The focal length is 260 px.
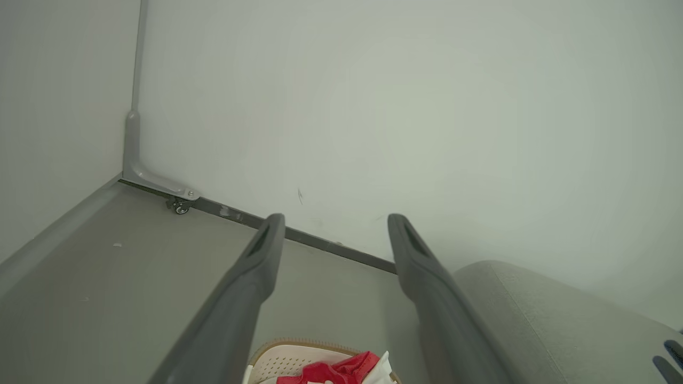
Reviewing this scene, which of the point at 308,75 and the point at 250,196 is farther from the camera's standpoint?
the point at 250,196

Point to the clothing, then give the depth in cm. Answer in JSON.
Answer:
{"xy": [331, 370], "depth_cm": 47.9}

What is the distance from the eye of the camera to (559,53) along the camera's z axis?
60.6 centimetres

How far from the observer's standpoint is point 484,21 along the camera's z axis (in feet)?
1.900

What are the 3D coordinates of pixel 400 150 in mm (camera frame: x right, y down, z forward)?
(172, -156, 748)

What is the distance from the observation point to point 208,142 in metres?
0.719

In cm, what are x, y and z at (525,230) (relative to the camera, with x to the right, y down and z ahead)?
(66.0, 9.5, 90.4)

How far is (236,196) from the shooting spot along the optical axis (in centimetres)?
80.9

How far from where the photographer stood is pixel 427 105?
0.682 m

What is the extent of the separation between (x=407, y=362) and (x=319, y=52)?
85.9cm

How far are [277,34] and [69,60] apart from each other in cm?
40.0

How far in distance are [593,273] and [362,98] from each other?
1220mm

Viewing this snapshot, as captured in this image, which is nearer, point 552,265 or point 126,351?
point 126,351

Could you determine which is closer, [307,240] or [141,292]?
[141,292]

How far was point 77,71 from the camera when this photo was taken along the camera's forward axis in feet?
1.440

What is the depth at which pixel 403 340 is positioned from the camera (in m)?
0.776

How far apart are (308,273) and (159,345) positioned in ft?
1.374

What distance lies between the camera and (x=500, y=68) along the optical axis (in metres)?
0.630
